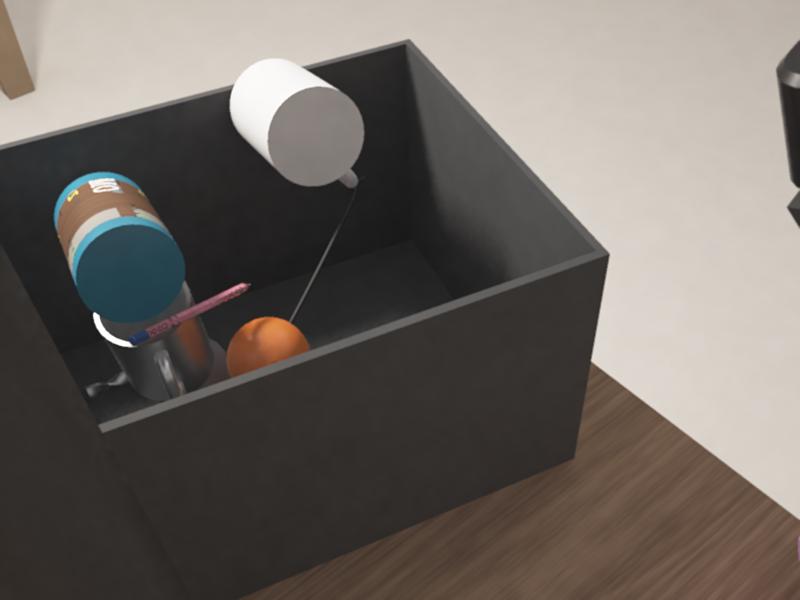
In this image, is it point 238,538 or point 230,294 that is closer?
point 238,538

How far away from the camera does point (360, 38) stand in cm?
247.3

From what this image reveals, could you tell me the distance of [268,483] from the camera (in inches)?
23.08

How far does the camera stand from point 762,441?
1513 mm

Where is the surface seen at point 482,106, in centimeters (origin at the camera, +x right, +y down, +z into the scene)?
(19.9, -46.6, 222.7)

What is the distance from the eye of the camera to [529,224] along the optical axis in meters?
0.662

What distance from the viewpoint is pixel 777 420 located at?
1542mm

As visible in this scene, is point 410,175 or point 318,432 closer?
point 318,432

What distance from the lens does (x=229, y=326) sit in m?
0.848

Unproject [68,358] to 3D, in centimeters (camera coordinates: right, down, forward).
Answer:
(-29.6, 5.2, 82.6)

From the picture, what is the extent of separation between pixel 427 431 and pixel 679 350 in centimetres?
114.1

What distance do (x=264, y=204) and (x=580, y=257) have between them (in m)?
0.338

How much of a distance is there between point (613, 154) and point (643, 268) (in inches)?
14.73

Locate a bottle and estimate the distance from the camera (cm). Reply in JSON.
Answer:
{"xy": [118, 248], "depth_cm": 57.9}

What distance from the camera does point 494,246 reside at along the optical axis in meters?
0.734

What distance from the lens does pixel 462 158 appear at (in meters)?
0.737

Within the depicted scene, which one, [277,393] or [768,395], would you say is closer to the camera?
[277,393]

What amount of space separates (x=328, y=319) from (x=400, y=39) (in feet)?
5.786
